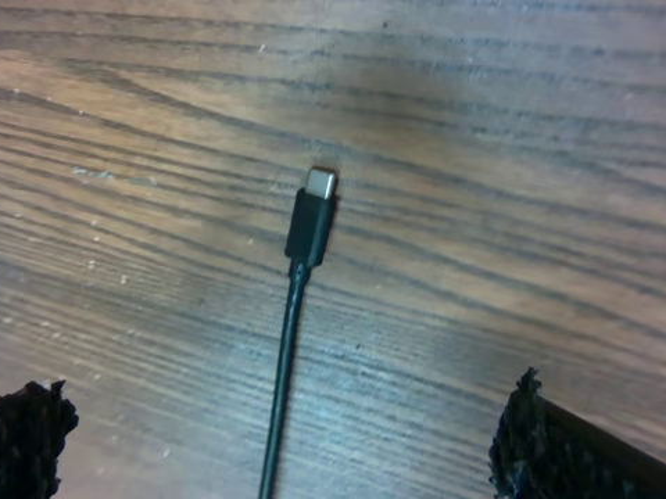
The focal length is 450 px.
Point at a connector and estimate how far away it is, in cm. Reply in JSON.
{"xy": [315, 200], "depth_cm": 13.0}
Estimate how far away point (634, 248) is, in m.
0.118
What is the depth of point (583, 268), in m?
0.122
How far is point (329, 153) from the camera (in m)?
0.129
